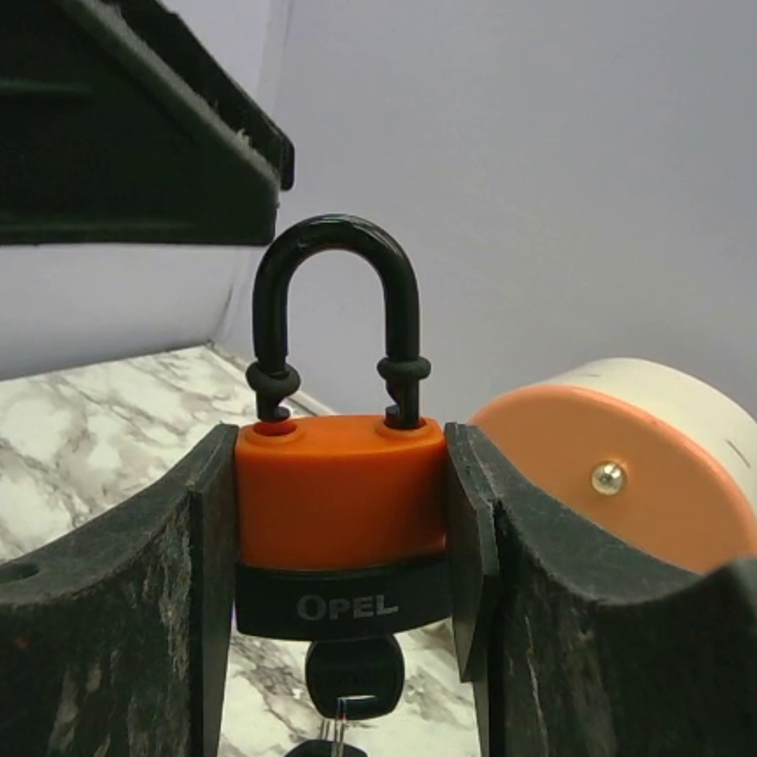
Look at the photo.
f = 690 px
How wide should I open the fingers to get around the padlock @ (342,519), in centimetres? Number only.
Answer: 3.9
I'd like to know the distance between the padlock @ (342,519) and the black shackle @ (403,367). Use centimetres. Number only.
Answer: 3.1
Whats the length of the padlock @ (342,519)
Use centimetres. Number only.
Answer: 8.1
